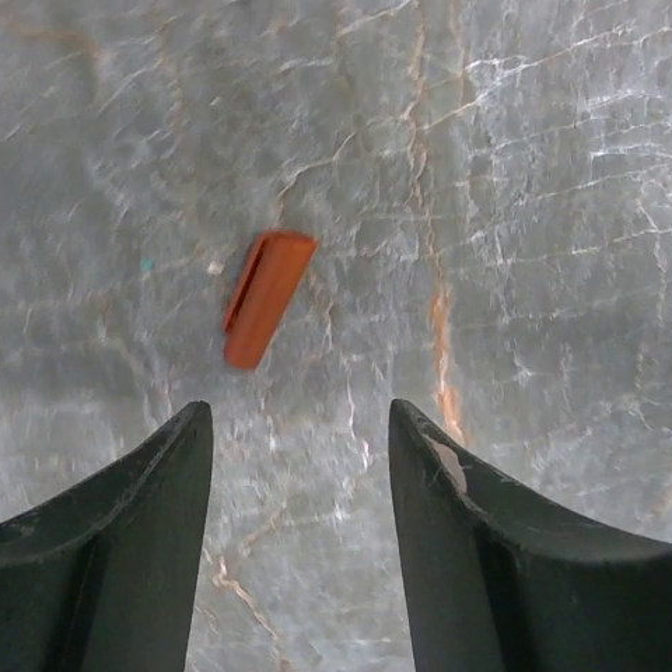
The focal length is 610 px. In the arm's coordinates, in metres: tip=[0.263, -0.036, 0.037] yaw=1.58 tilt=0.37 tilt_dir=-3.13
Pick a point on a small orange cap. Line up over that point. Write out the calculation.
Small orange cap: pixel (269, 296)
Spot straight below the gripper: (300, 344)
Offset right in the picture ≈ -0.008 m
Offset up in the picture ≈ 0.019 m
Picture right, in the arm's axes = (cos(yaw), sin(yaw)) = (cos(1.58), sin(1.58)) = (-0.009, 1.000)
Picture up, in the arm's axes = (-sin(yaw), cos(yaw)) = (-1.000, -0.009)
Move = offset right × picture right + offset up × picture up = -0.008 × (-0.009, 1.000) + 0.019 × (-1.000, -0.009) = (-0.019, -0.008) m
Target = tip + move = (0.263, -0.036) + (-0.019, -0.008) = (0.244, -0.044) m
Length of the move = √((-0.019)² + (-0.008)²) = 0.021 m
Lined up before the move (within 0.02 m)? 0.021 ≥ 0.02, so no
